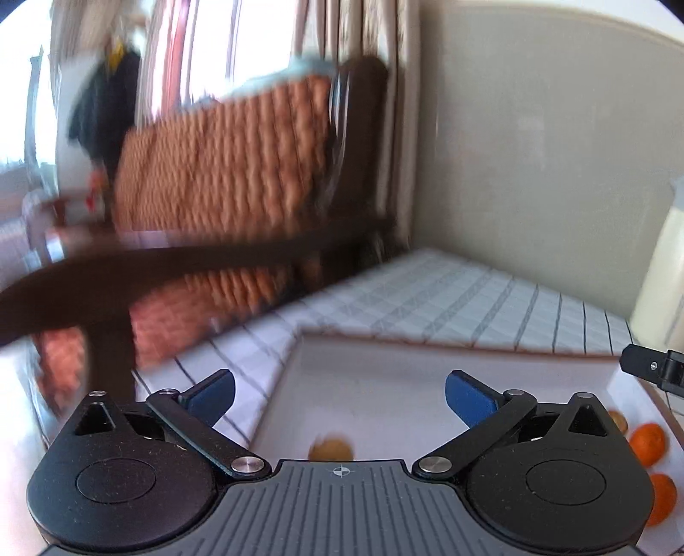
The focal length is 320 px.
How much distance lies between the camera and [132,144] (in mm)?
1238

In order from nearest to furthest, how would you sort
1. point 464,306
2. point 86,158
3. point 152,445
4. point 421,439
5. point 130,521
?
1. point 130,521
2. point 152,445
3. point 421,439
4. point 464,306
5. point 86,158

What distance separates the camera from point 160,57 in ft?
3.829

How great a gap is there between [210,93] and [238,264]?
0.903 meters

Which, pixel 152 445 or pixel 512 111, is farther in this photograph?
pixel 512 111

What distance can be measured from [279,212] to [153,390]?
413mm

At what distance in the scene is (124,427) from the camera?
0.064 metres

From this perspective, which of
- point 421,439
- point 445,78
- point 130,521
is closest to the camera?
point 130,521

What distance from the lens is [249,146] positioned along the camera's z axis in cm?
63.3

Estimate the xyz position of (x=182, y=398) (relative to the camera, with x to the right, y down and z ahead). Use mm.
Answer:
(-53, 34, 93)

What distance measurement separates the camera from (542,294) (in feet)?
1.542

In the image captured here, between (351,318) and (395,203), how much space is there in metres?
0.362

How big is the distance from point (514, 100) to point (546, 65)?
0.109m

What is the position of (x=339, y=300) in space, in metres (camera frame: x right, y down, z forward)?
(-0.002, 0.006, 0.404)

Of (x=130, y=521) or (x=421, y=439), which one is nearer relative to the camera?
(x=130, y=521)

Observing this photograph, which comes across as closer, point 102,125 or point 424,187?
point 424,187

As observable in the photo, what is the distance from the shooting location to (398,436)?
0.209 m

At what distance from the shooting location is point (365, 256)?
2.095ft

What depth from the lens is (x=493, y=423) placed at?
0.074 metres

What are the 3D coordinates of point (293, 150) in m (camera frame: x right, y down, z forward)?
(-0.089, -0.271, 0.553)

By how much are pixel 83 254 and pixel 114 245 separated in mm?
32

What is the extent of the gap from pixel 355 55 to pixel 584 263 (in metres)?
0.571

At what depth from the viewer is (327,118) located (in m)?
0.517
